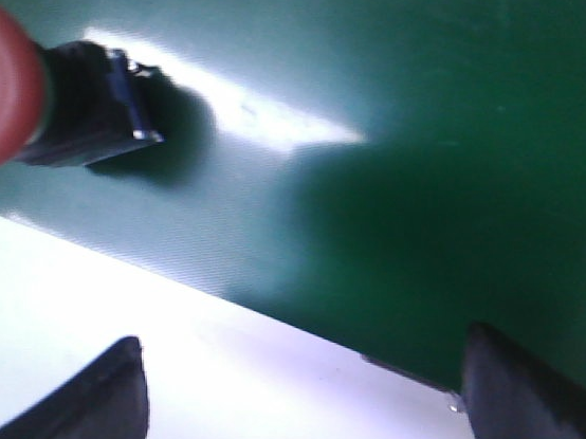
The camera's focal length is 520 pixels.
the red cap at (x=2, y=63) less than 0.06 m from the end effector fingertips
nope
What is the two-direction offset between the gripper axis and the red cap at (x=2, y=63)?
left 0.065 m and up 0.064 m
